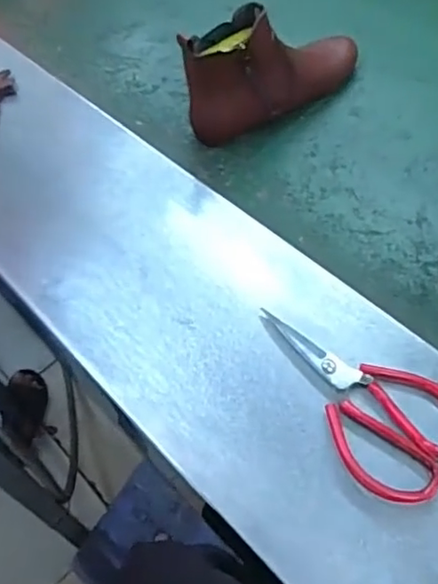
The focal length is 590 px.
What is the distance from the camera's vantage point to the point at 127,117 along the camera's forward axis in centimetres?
77.3

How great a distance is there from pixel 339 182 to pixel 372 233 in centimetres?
8.4

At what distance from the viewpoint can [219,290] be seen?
58.4cm

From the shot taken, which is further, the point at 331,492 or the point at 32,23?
the point at 32,23

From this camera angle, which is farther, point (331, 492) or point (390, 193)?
point (390, 193)

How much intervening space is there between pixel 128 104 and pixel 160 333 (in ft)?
1.24

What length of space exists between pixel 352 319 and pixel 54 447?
1013 millimetres

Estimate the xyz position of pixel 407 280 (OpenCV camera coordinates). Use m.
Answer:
(0.191, -0.013, 0.601)

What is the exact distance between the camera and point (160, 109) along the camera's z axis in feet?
2.58

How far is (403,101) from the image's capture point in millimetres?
750

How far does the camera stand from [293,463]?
0.49 meters

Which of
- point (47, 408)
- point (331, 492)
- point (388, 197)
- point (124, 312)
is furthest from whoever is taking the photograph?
point (47, 408)

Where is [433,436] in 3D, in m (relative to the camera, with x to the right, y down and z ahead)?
(0.170, 0.114, 0.477)

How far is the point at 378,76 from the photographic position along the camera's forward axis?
0.79 m

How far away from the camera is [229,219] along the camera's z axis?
63.1 cm

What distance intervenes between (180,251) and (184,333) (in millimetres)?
94

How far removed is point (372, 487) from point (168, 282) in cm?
26.6

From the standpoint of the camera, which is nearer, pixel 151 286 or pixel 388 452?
pixel 388 452

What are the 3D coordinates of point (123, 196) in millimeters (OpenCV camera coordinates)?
(-108, -108, 660)

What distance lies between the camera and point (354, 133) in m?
0.73

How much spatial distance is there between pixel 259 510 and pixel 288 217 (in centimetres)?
32.3

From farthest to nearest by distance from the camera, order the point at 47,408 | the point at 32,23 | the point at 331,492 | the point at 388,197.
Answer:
the point at 47,408, the point at 32,23, the point at 388,197, the point at 331,492

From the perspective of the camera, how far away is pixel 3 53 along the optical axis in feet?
2.76
